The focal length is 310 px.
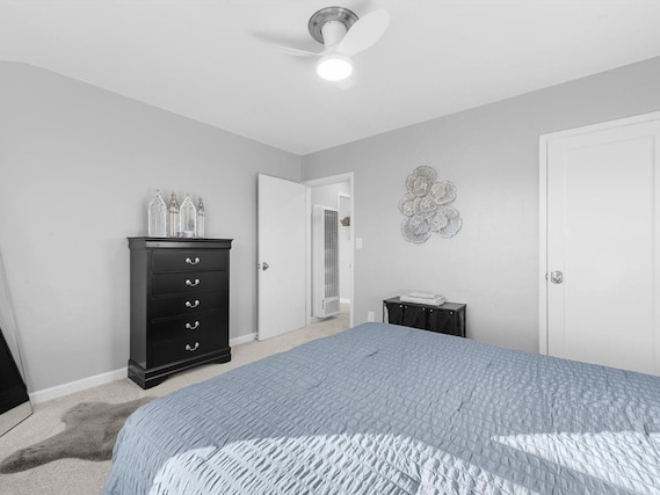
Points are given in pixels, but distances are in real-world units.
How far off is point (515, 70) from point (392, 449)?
273 cm

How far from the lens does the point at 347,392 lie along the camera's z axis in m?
1.21

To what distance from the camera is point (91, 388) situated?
2.55 meters

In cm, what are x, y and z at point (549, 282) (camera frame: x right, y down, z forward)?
(184, 29, 260)

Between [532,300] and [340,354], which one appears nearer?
[340,354]

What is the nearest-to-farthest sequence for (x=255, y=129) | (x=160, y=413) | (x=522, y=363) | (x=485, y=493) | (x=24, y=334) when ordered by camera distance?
(x=485, y=493) < (x=160, y=413) < (x=522, y=363) < (x=24, y=334) < (x=255, y=129)

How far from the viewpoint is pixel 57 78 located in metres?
2.41

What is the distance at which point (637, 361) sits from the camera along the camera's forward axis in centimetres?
228

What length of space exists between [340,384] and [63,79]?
3052 millimetres

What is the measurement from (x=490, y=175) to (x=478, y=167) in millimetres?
137

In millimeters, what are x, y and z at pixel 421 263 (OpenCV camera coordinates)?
(986, 174, 3344)

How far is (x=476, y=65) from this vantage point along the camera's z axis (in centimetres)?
231

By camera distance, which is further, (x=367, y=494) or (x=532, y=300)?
(x=532, y=300)

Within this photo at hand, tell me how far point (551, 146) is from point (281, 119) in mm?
2505

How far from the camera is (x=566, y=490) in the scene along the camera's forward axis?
72 centimetres

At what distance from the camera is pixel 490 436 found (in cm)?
94

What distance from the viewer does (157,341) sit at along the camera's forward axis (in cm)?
263

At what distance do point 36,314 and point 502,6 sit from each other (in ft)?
12.2

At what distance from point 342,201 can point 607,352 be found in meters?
4.64

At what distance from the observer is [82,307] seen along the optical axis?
8.40 ft

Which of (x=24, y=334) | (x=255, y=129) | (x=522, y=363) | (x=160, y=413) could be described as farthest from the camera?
(x=255, y=129)

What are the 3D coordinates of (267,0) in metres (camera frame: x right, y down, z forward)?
(-0.34, -1.34, 1.69)

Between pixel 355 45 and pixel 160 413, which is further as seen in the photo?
pixel 355 45
